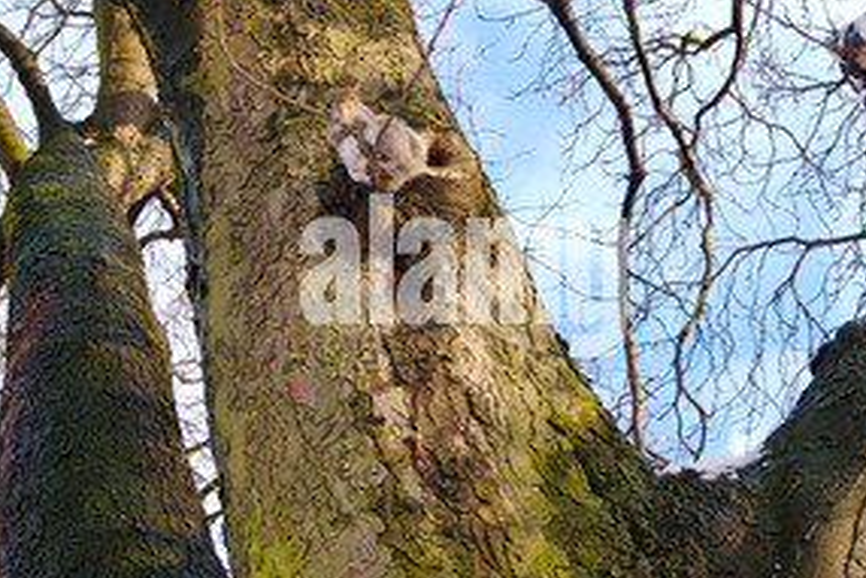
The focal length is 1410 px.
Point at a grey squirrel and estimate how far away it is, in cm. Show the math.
Location: (386, 146)
Endpoints: (331, 119), (458, 177)
Apparent size = √((458 − 331)² + (177 − 119)²) = 140 px
True size ≈ 22.0 cm
Distance from the camera = focal length × true size ÷ apparent size = 1410 × 22.0 ÷ 140 = 221.6 cm
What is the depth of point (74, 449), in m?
2.519
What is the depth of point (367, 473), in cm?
200.4
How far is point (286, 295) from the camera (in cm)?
218.0
